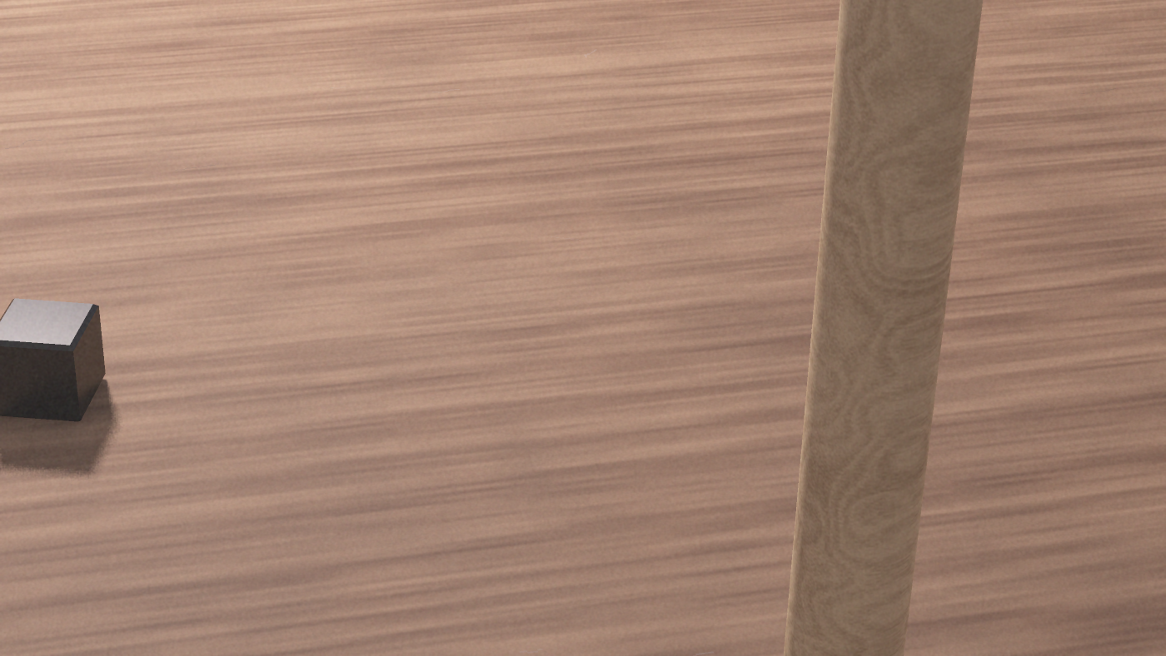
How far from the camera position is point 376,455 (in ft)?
2.253

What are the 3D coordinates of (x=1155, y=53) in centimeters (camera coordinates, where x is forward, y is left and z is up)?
(95.7, -23.9, 11.5)

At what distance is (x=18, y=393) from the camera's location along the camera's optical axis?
0.694 metres

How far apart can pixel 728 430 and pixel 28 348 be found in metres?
0.213

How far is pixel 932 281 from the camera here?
1.305 ft

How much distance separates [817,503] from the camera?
424 millimetres

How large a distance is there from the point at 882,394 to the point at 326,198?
450 millimetres

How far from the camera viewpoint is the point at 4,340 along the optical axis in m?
0.686

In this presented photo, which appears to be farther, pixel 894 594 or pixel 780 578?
pixel 780 578

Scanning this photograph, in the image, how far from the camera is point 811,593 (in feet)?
1.424

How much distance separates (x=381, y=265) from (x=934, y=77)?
43.1 centimetres

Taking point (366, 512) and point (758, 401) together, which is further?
point (758, 401)

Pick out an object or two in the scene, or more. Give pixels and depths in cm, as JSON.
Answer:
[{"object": "cube", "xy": [49, 359], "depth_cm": 68.7}]

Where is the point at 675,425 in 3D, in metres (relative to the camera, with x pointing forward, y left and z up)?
(0.705, -0.029, -0.030)

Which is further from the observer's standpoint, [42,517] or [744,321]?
[744,321]

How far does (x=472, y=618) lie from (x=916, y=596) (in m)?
0.123

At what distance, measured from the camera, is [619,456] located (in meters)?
0.689

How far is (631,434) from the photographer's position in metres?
0.700
